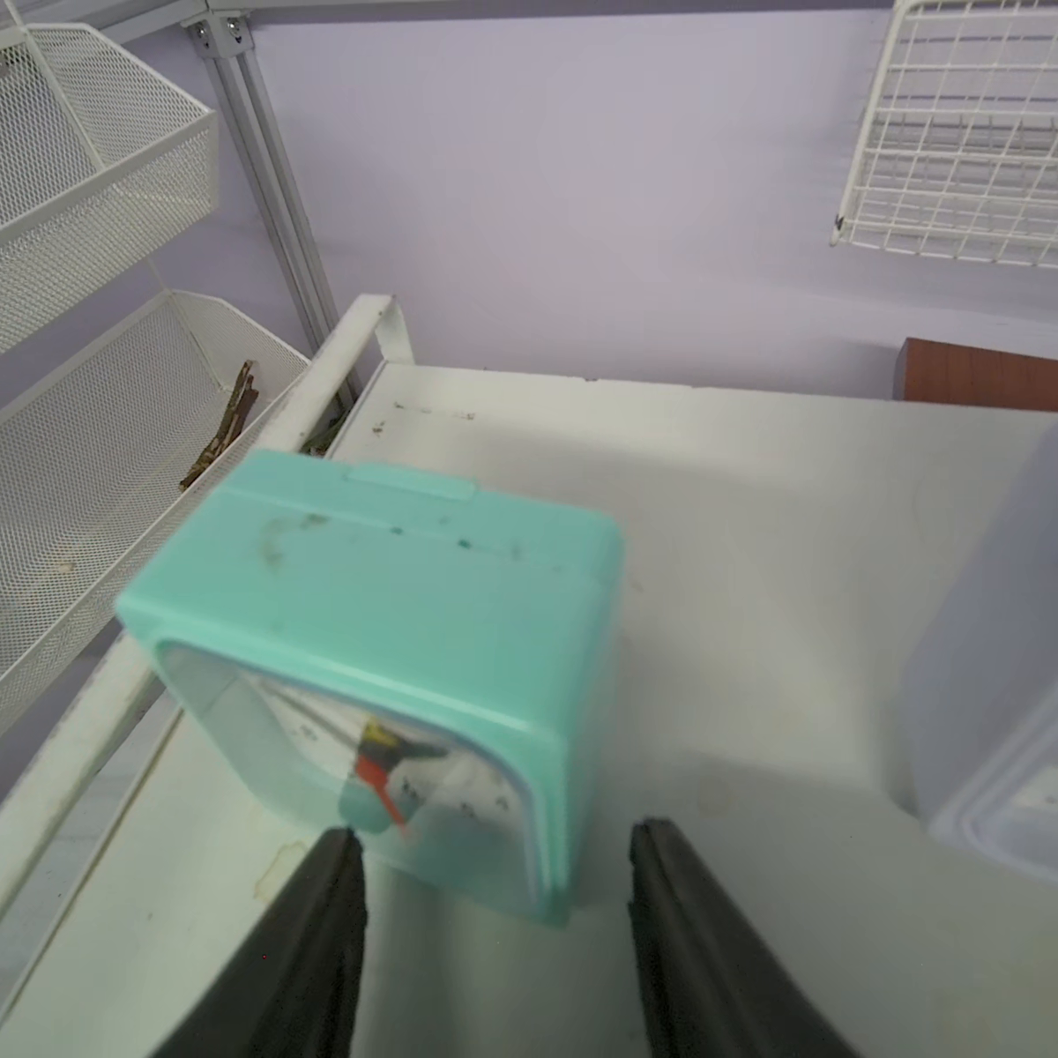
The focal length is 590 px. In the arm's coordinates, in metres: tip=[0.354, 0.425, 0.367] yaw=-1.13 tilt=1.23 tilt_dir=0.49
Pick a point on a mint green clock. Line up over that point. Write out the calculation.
Mint green clock: at (370, 619)
Spot straight below the gripper: (496, 855)
Gap right in the image ≈ -0.009 m
Gap up in the image ≈ 0.010 m
Image right, in the arm's axes = (cos(yaw), sin(yaw)) = (cos(-1.13), sin(-1.13)) = (0.427, -0.904)
Image up, in the arm's axes = (-sin(yaw), cos(yaw)) = (0.904, 0.427)
Move = gap right × image right + gap up × image up = -0.009 × (0.427, -0.904) + 0.010 × (0.904, 0.427) = (0.005, 0.012) m
Target = tip + move = (0.354, 0.425) + (0.005, 0.012) = (0.359, 0.437) m
Distance to move = √(0.005² + 0.012²) = 0.013 m
Lined up before the move (within 0.02 m)? 0.013 < 0.02, so yes
